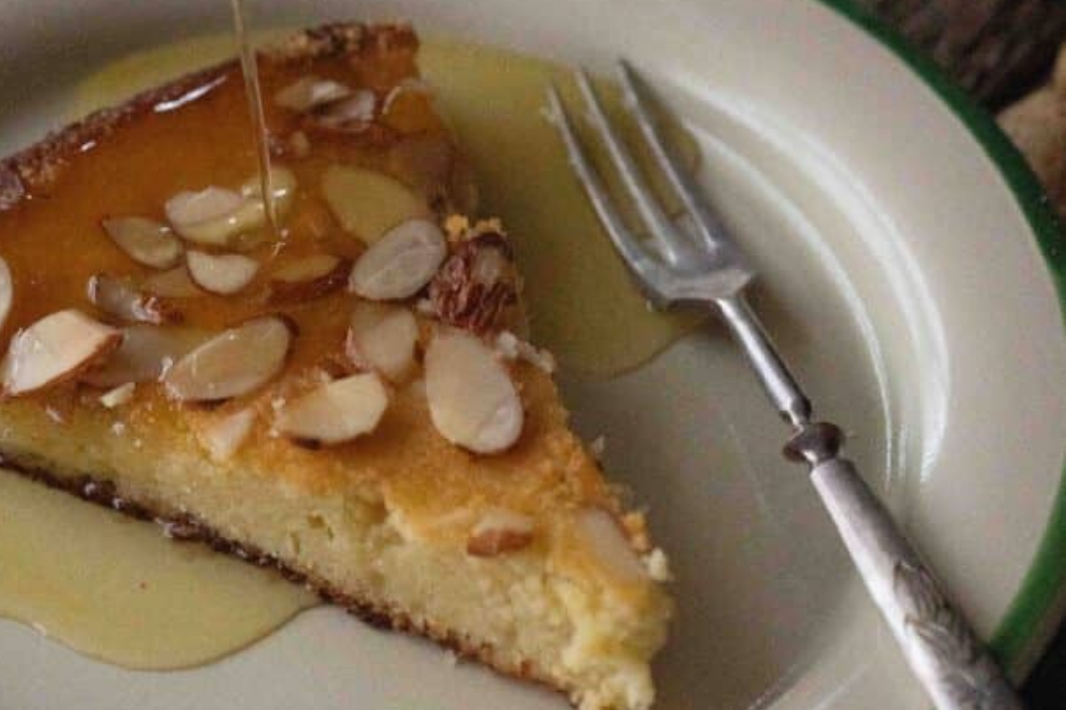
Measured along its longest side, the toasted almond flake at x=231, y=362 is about 2 cm.
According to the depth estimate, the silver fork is 51 cm from the camera.
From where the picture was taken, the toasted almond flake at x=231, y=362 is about 53 cm away.
